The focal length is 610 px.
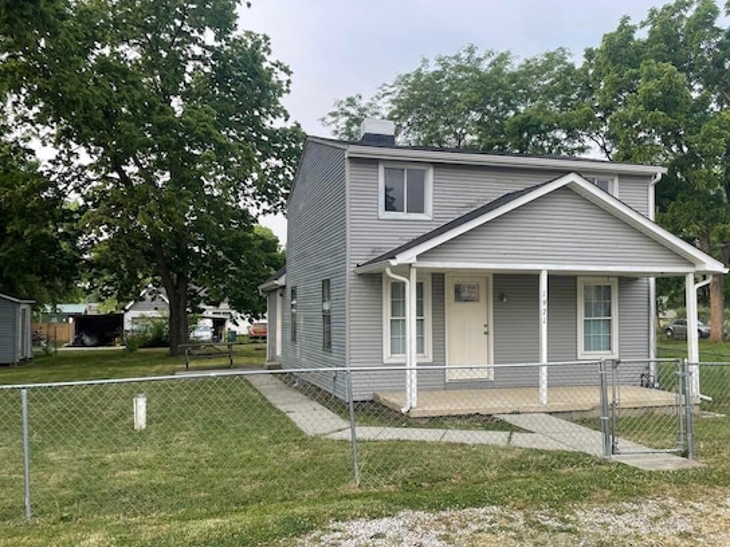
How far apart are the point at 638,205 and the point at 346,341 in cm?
706

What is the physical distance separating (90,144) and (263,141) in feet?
23.2

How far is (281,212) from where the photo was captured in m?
28.1

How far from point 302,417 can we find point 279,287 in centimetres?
924

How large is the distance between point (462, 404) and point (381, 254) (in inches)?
123

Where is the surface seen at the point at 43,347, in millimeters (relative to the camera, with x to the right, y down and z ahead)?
(-16473, 3830, 31556)

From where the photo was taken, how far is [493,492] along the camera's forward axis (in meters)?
5.18

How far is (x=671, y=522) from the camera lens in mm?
4443

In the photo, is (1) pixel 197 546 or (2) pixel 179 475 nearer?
(1) pixel 197 546

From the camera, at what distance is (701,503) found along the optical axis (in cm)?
489

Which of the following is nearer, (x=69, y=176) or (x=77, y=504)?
(x=77, y=504)

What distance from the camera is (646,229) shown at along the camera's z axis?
10685mm

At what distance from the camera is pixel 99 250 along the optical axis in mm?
22725

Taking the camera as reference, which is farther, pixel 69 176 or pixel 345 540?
pixel 69 176

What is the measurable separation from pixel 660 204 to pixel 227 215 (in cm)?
2015

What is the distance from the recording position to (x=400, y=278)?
9.65 meters

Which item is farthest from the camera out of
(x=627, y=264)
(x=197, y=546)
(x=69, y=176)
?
(x=69, y=176)

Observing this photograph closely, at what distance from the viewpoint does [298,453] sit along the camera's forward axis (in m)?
6.95

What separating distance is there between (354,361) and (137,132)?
12964 millimetres

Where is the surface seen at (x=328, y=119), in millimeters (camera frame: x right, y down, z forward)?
(-2048, -8592, 34163)

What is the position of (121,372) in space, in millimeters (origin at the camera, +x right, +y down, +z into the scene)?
(-7402, 3006, 18619)

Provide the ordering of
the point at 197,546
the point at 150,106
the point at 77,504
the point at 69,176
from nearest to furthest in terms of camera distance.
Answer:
the point at 197,546 → the point at 77,504 → the point at 150,106 → the point at 69,176

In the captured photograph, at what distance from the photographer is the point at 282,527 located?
4.38 metres
